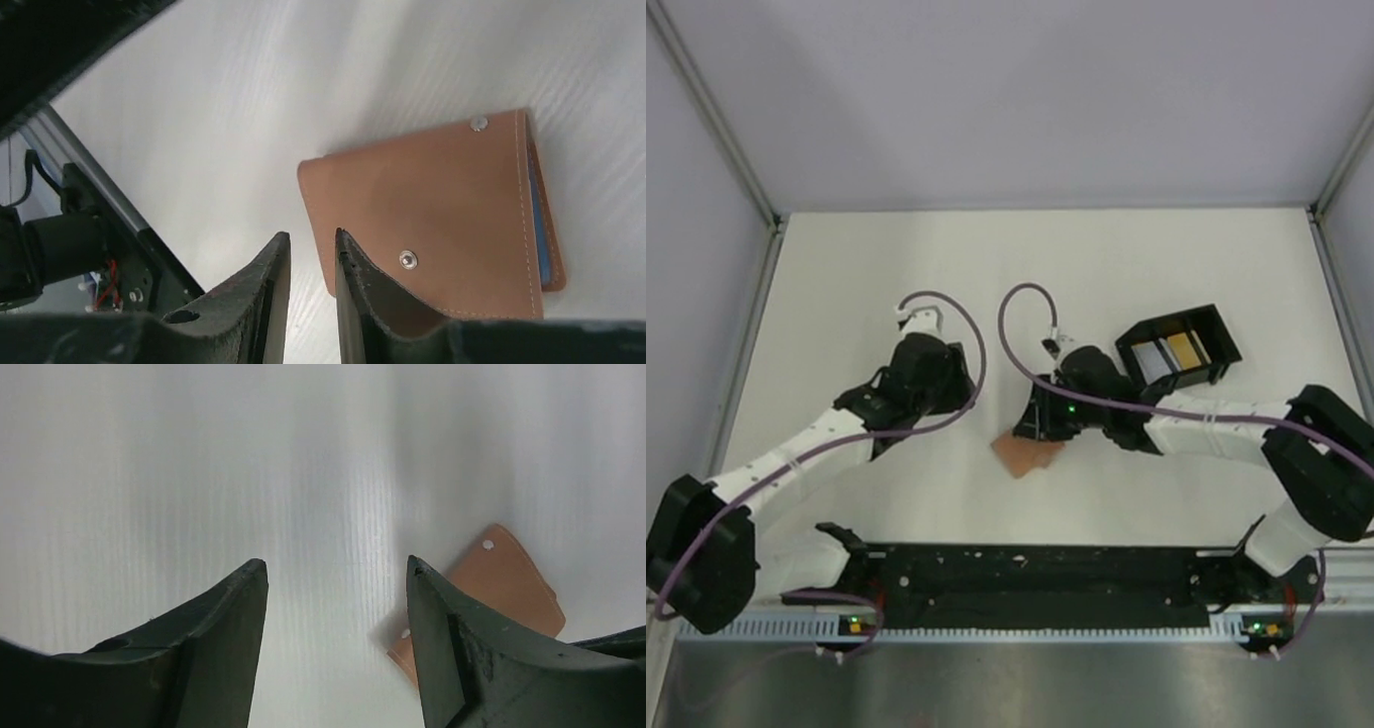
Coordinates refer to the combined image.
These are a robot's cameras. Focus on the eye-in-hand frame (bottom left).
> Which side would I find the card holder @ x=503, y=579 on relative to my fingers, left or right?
Right
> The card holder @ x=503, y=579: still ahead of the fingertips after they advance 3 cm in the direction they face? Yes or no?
Yes
